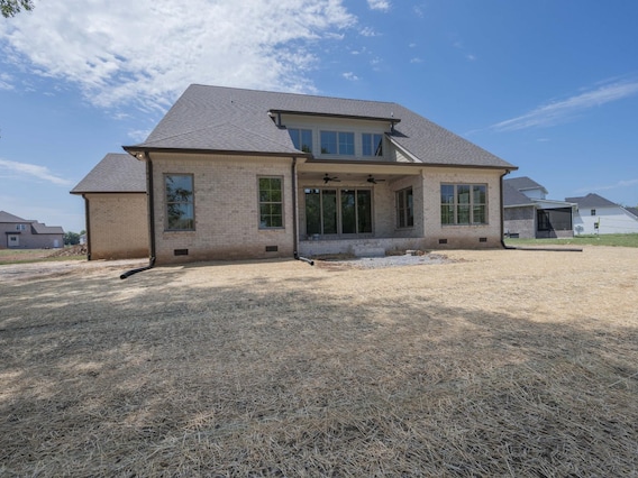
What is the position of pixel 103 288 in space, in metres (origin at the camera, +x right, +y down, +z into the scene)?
(-4.13, 0.95, 6.07)

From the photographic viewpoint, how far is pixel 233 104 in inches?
572

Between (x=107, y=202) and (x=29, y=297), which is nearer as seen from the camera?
(x=29, y=297)

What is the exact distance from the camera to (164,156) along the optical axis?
32.2 ft

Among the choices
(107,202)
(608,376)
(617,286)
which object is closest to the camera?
(608,376)

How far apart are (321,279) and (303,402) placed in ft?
15.0

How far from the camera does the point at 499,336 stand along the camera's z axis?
293 cm

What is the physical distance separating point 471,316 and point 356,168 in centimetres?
964

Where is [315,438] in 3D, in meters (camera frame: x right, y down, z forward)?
(-0.02, 1.00, 1.58)

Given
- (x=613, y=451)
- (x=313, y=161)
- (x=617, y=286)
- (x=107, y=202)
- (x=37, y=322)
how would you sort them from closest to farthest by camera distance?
1. (x=613, y=451)
2. (x=37, y=322)
3. (x=617, y=286)
4. (x=313, y=161)
5. (x=107, y=202)

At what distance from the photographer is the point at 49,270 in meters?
10.00

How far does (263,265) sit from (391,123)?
33.2 feet

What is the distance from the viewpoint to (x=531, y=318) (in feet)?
11.4

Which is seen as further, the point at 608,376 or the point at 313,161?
the point at 313,161

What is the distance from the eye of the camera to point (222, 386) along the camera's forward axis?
2.13 meters

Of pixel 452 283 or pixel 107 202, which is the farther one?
pixel 107 202

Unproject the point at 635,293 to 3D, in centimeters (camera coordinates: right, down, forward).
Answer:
(457, 78, 452)

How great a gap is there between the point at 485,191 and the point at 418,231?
12.1 feet

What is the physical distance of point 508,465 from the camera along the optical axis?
139cm

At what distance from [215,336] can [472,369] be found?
234 cm

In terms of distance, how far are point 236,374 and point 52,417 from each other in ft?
3.45

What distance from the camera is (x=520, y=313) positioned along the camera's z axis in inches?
143

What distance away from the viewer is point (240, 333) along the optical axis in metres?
3.23
